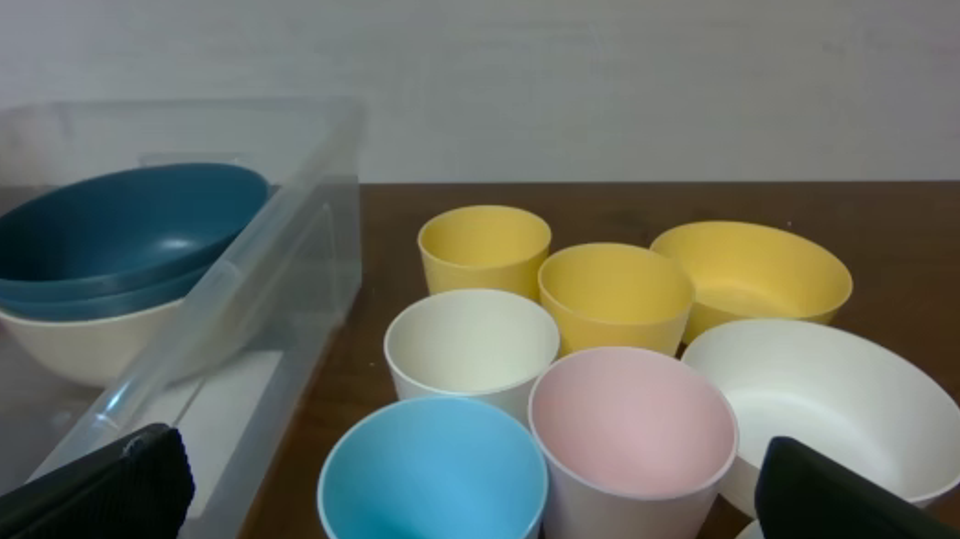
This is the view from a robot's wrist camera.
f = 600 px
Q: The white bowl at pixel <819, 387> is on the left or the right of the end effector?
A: Right
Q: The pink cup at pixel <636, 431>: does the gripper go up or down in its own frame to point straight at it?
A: Down
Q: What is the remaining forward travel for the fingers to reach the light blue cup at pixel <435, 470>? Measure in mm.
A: 115 mm
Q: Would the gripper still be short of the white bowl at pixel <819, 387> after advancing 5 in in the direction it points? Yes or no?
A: Yes
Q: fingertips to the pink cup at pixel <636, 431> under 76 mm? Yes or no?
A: No
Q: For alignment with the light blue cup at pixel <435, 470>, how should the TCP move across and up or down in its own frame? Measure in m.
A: Left 0.012 m and down 0.108 m
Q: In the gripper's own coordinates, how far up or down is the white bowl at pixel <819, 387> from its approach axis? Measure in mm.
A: Down 124 mm
